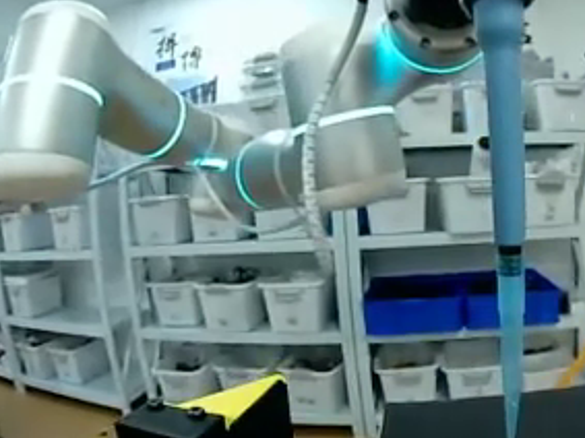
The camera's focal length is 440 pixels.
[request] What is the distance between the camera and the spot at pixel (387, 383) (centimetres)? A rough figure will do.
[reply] I'd estimate 189cm.
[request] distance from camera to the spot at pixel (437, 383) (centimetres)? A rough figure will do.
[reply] Somewhere near 189cm.
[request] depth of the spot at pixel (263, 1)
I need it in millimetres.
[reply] About 2520mm from the camera.
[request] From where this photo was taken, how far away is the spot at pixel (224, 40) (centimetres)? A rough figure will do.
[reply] 259cm or so.
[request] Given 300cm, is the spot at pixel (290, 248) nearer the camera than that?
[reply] Yep
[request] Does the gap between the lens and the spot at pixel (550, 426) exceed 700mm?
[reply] Nope
